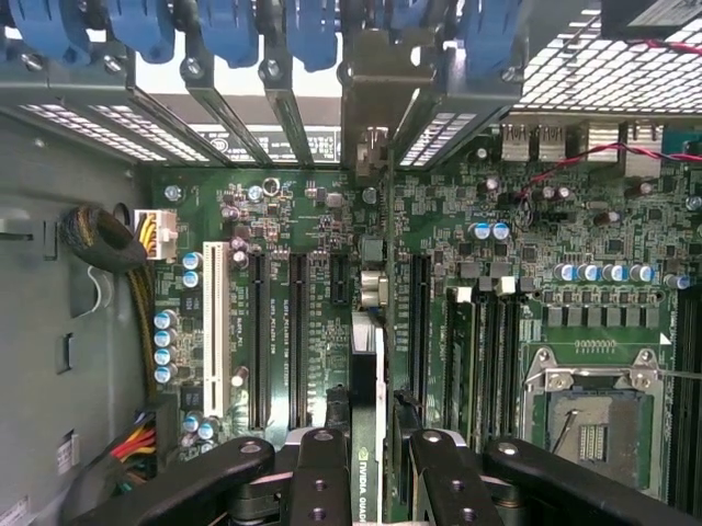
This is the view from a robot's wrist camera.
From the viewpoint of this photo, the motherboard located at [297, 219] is 221 millimeters away.
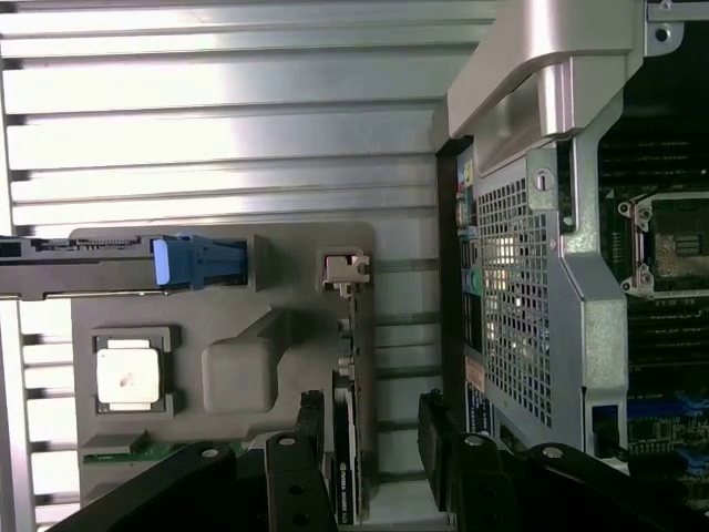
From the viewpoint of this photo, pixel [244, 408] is 178 millimeters away.
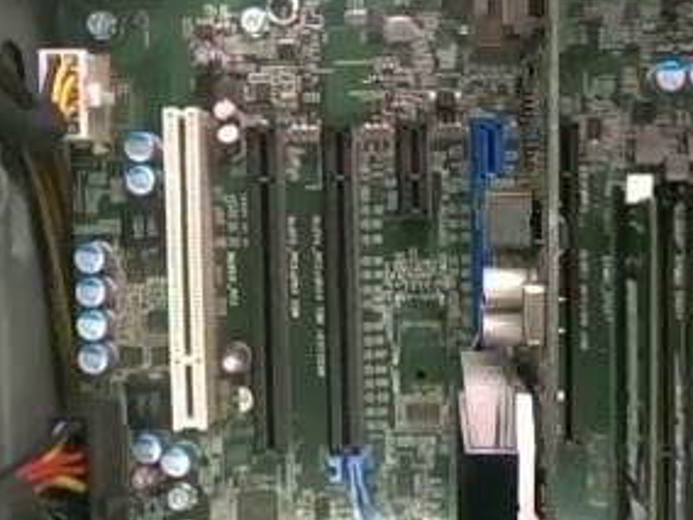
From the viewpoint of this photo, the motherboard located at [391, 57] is 268 millimeters away.
